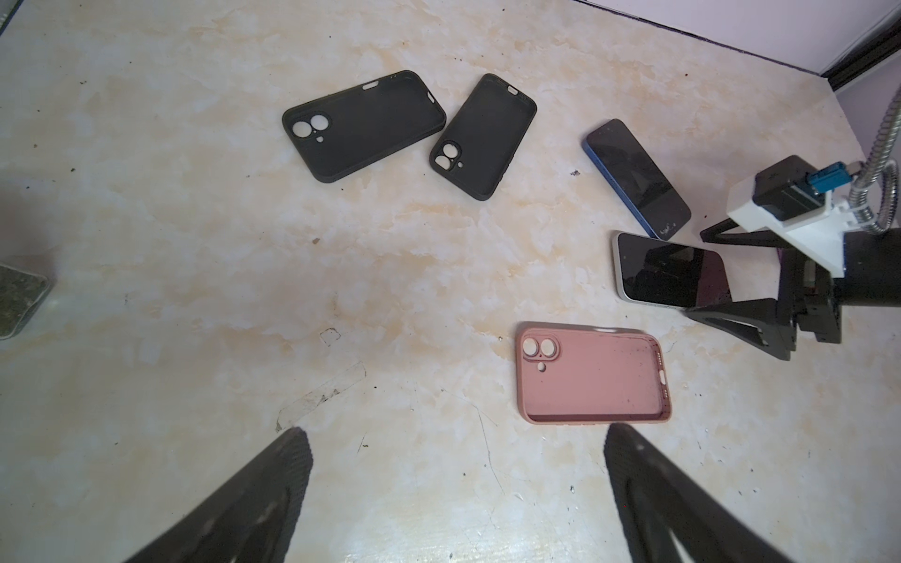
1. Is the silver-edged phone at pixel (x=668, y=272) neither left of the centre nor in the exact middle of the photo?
yes
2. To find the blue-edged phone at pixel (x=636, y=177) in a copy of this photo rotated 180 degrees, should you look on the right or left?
left
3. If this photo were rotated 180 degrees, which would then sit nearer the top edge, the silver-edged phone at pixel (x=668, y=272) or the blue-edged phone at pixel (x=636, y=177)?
the silver-edged phone
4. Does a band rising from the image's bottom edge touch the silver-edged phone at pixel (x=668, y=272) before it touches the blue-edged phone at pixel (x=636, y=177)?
yes
